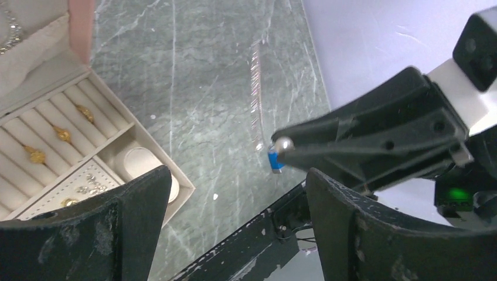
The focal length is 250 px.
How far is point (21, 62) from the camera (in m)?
0.180
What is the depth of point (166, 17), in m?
0.390
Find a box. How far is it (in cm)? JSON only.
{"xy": [77, 141], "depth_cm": 23.8}
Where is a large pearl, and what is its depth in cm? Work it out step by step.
Location: (283, 144)
Edge pixels: (274, 146), (292, 141)
Size in pixels = sqrt((292 - 274)^2 + (146 - 141)^2) = 19 px
Real size ≈ 1.5 cm
Depth = focal length * real size / size in pixels = 250 * 1.5 / 19 = 19.7 cm
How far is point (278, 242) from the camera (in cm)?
49.6
